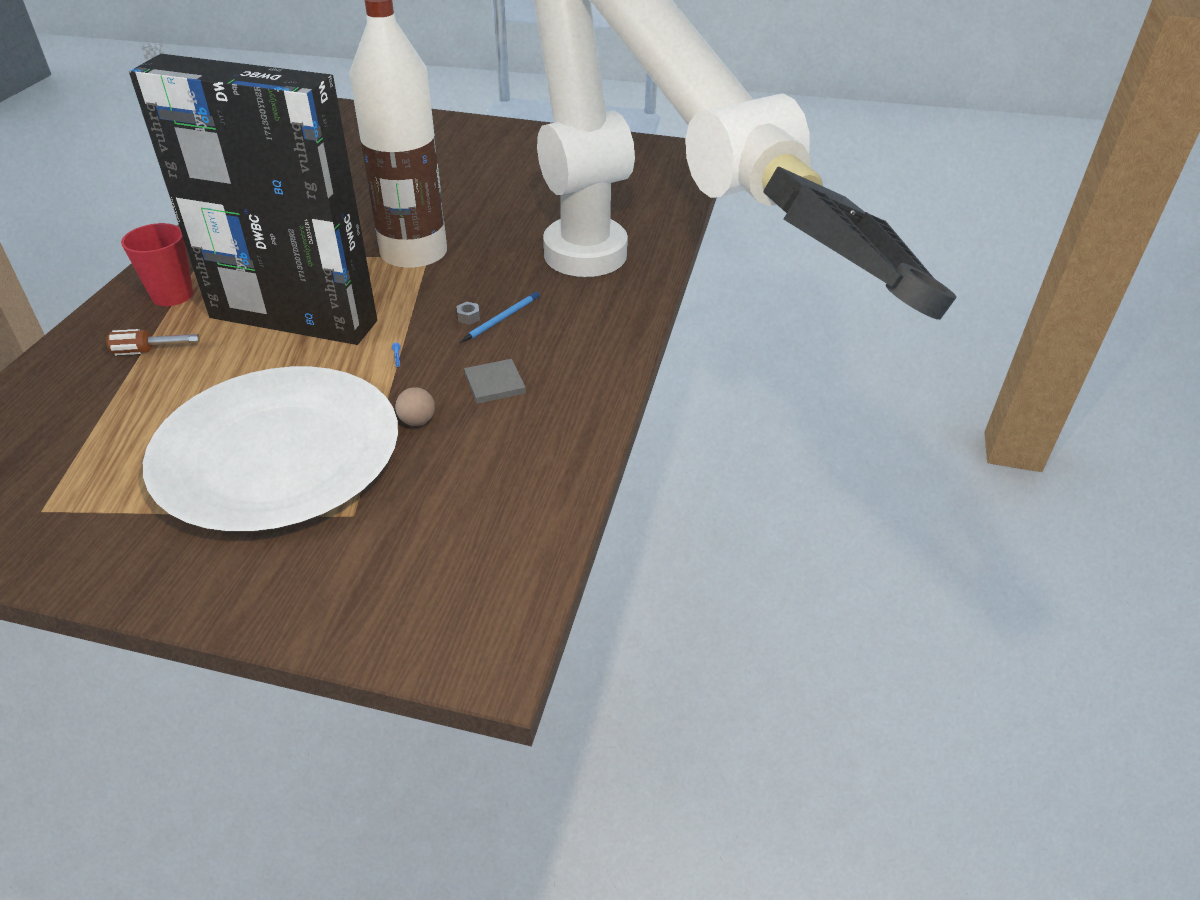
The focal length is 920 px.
Is the bottle located at (398, 141) less than 20 inches out from the lens? (Y/N)
Answer: N.
Is the box located at (261, 193) less than 60 inches out from the lens? (Y/N)
Answer: Y.
Is the pen located at (501, 316) less than 100 inches out from the lens? (Y/N)
Answer: Y.
Is the spot at pixel (94, 891) less than 32 inches out from the lens? (Y/N)
Answer: N.
Is the cup located at (160, 264) less than 25 inches out from the lens? (Y/N)
Answer: N.
Is the spot at pixel (162, 205) less than 50 inches out from the lens? (Y/N)
Answer: N.
In this image, which is closer: the spot at pixel (178, 412) or the spot at pixel (598, 162)?
Answer: spot at pixel (178, 412)
Estimate depth: the spot at pixel (789, 396). (in inches) Leave out the unit.
Answer: 87.7
